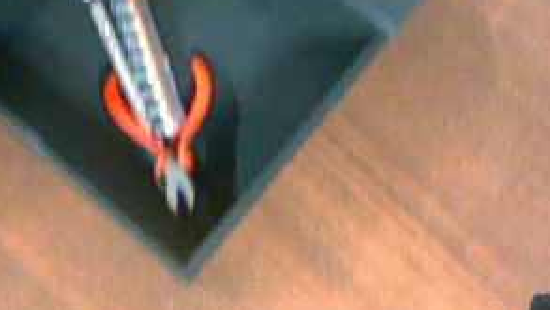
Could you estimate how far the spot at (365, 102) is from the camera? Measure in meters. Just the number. 0.432
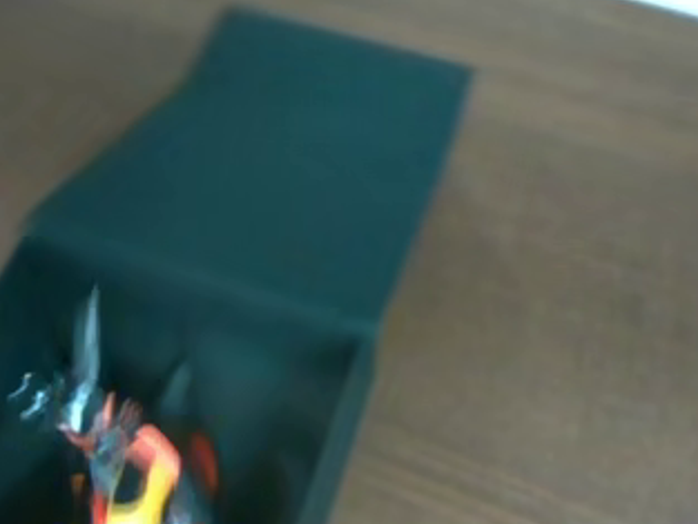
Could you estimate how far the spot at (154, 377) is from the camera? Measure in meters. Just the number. 0.445
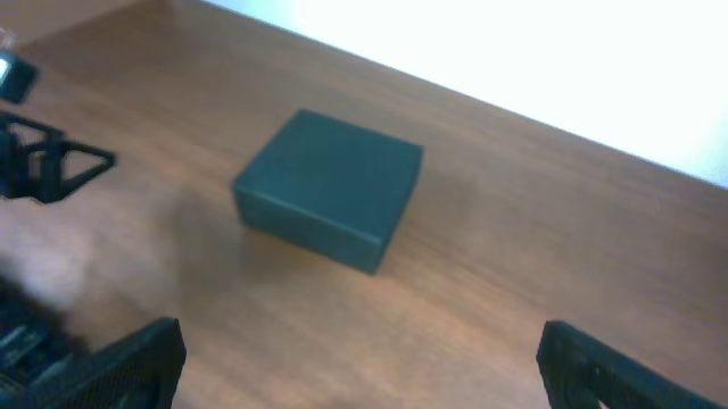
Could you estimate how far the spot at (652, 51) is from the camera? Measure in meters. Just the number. 0.584
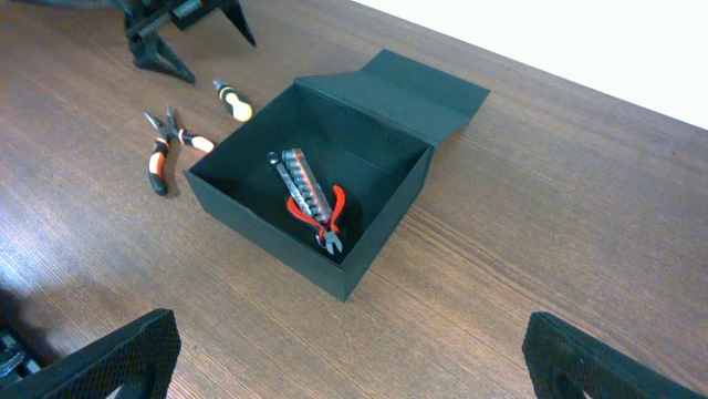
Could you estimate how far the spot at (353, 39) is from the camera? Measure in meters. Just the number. 0.659
